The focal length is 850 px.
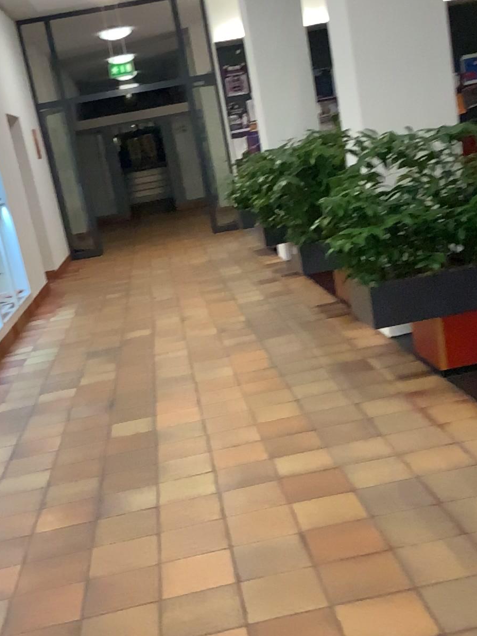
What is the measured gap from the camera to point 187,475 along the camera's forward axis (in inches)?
144

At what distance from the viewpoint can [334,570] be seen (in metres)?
2.63

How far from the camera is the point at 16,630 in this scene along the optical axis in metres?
2.61

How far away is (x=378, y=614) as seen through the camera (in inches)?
92.4

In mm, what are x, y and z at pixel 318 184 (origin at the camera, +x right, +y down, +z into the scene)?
(442, -731, 4696)

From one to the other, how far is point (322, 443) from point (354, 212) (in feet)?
4.17

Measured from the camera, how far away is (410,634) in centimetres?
223

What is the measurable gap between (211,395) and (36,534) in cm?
157

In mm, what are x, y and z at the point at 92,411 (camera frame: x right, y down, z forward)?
(-835, 534, 4821)

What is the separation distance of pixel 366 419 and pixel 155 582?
1475 mm

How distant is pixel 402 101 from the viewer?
4.68 m

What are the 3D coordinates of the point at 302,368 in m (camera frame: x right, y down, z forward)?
(0.37, 0.29, 4.84)

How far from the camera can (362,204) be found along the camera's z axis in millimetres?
4279

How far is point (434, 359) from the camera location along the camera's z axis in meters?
4.33

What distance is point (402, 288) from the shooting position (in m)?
4.21
